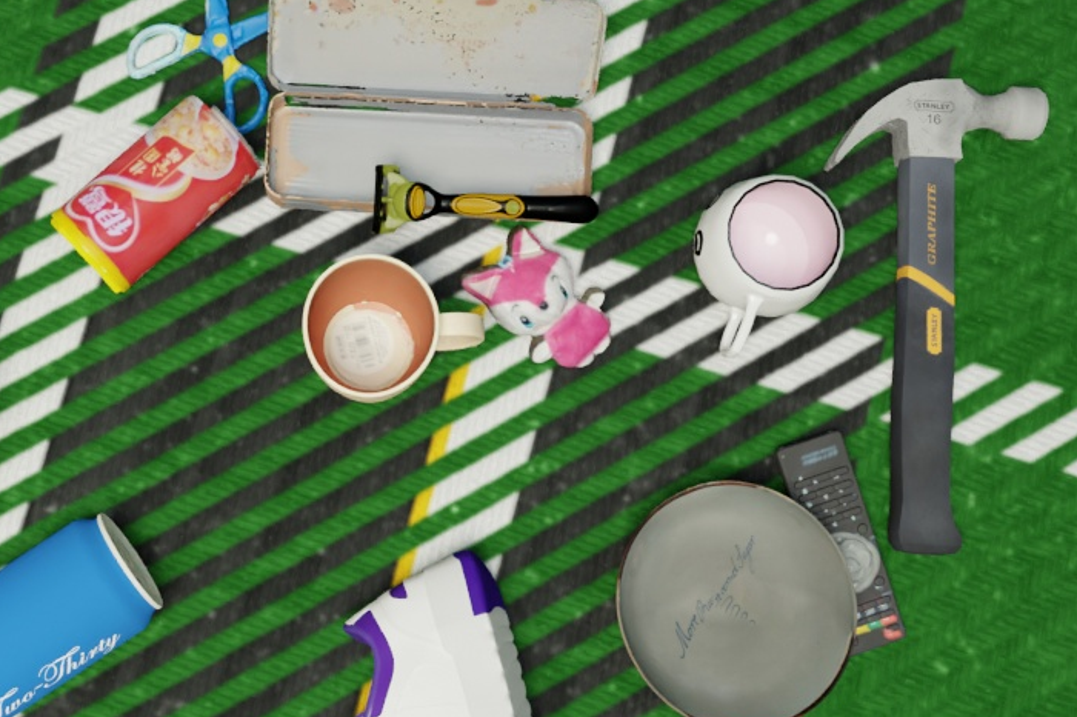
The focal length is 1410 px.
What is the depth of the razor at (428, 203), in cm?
89.8
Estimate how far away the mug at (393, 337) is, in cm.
87.5
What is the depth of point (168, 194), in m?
0.869
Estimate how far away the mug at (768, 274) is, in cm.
90.2
